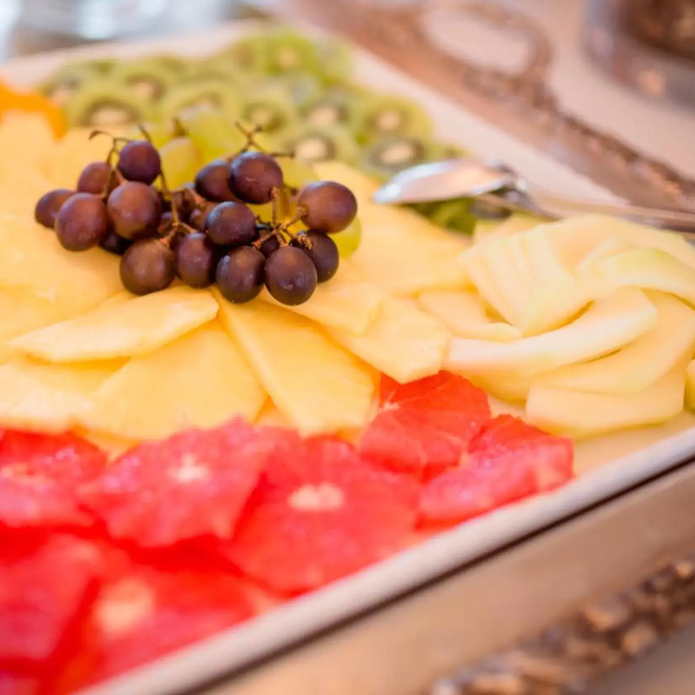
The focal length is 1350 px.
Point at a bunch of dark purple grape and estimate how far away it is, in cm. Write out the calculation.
Location: (205, 224)
Endpoints: (37, 206), (337, 246)
Size in the image = sqrt((337 - 37)^2 + (246 - 206)^2) = 303 px
Physical size: about 11.9 cm
Distance from the camera = focal length * physical size / size in the image = 1350 * 11.9 / 303 = 53.0 cm
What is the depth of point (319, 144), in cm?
67.0
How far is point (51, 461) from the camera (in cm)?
46.3
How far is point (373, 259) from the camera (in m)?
0.568
